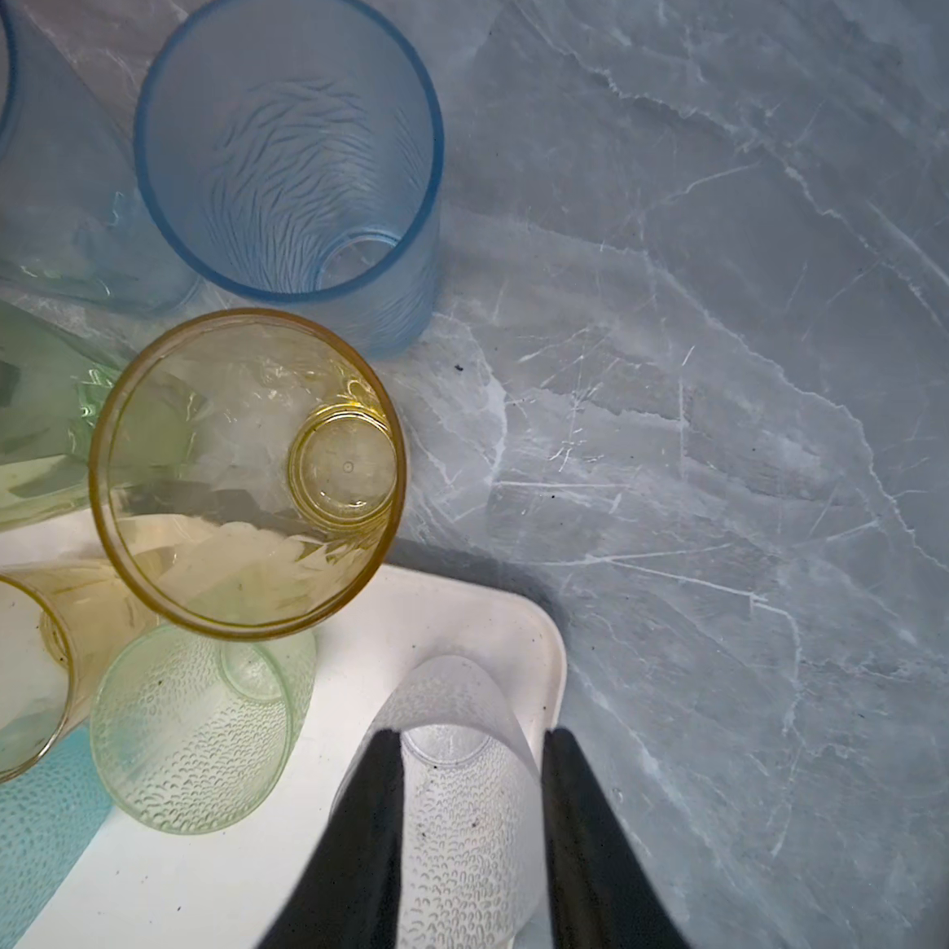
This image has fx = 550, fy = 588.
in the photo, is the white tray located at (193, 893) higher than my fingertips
no
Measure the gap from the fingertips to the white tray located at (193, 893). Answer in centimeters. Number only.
28.3
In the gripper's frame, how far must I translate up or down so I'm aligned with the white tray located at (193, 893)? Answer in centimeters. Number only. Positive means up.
-22.6
